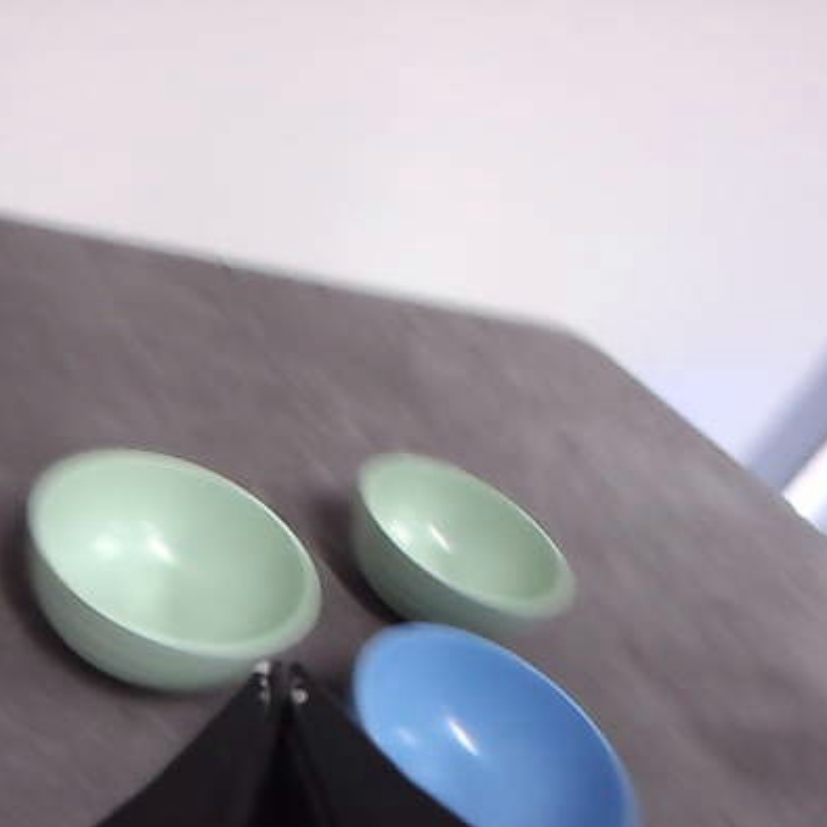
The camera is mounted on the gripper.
I'm about to grab the green bowls. How wide is it? My estimate is 13.9 cm.
Guess how far the green bowls is from the lens. About 49.3 cm.
Measure the green bowls located at (171, 567) to the blue bowl located at (496, 748), straight line. roughly 18.9 cm
